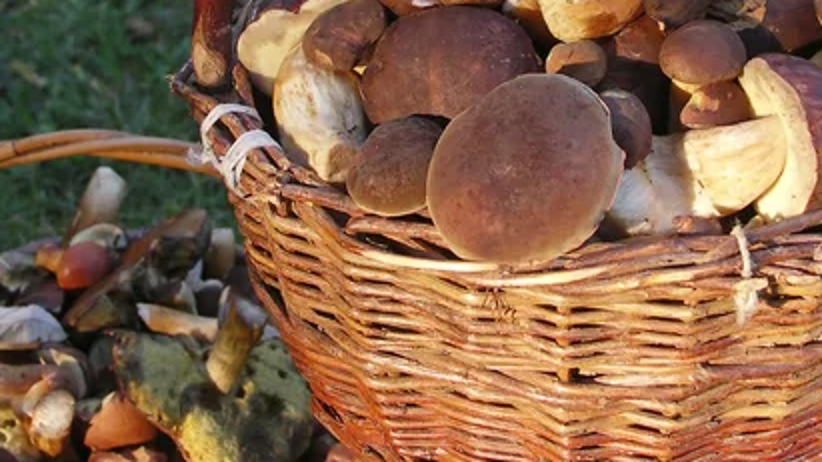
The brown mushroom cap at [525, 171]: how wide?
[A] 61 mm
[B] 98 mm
B
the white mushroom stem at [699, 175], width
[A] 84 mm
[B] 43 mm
B
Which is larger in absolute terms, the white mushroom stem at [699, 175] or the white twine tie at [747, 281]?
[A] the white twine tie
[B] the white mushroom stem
B
